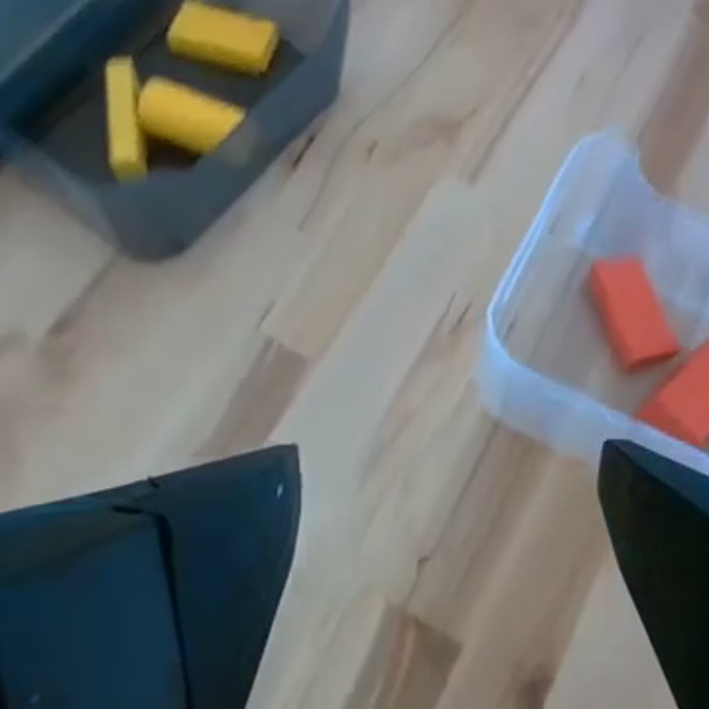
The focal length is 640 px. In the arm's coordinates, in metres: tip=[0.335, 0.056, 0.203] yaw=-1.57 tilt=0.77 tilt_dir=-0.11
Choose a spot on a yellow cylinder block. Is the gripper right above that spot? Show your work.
Yellow cylinder block: at (186, 117)
Spot straight below the gripper: (371, 582)
Error right in the picture ≈ -0.109 m
Error up in the picture ≈ 0.244 m
Picture right, in the arm's axes = (cos(yaw), sin(yaw)) = (cos(-1.57), sin(-1.57)) = (0.001, -1.000)
Picture up, in the arm's axes = (-sin(yaw), cos(yaw)) = (1.000, 0.001)
Move = error right × picture right + error up × picture up = -0.109 × (0.001, -1.000) + 0.244 × (1.000, 0.001) = (0.244, 0.109) m
Goal = tip + move = (0.335, 0.056) + (0.244, 0.109) = (0.579, 0.165) m
Distance to move = √(0.244² + 0.109²) = 0.267 m
Lined up (within 0.02 m)? 0.267 ≥ 0.02, so no
